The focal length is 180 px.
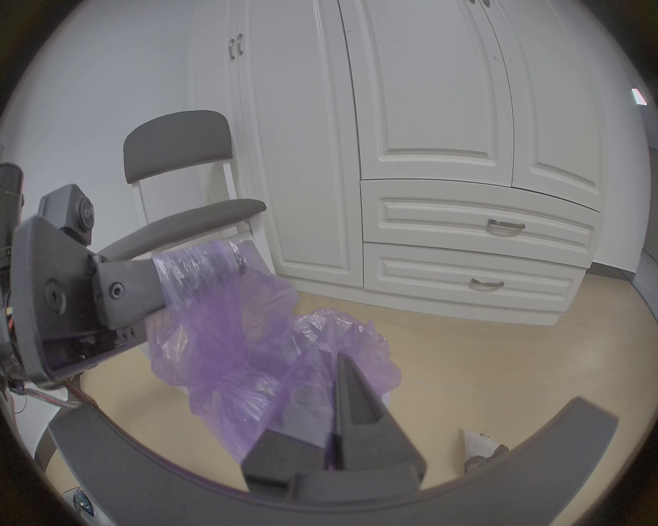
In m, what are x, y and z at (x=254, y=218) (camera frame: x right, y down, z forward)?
(-0.145, -0.086, 0.323)

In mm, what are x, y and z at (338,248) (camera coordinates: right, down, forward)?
(31, -52, 590)

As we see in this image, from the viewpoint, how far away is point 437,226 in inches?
16.72

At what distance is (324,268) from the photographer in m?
0.660

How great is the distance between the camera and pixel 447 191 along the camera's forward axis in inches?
14.66

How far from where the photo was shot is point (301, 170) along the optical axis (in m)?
0.508

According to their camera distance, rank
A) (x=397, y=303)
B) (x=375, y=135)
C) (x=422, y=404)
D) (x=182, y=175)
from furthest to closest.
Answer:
1. (x=182, y=175)
2. (x=397, y=303)
3. (x=375, y=135)
4. (x=422, y=404)

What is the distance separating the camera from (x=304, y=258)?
2.207 feet

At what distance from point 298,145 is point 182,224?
1.318 ft

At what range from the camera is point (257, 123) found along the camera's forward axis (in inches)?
18.87

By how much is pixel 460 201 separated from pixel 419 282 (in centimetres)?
27.0

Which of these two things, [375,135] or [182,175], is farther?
[182,175]

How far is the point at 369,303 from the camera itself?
65.9cm

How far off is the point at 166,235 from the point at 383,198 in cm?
48.6

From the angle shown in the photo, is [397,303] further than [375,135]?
Yes

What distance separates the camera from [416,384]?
0.371 m

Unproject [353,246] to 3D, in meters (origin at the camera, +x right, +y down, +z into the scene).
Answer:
(0.077, -0.056, 0.563)

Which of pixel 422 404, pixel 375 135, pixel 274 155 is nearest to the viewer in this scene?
pixel 422 404

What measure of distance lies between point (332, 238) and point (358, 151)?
27.6 cm

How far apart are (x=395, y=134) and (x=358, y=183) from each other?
0.161 metres

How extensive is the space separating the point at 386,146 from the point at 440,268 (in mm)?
376

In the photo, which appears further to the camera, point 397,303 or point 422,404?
point 397,303

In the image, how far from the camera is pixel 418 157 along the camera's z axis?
0.369 metres
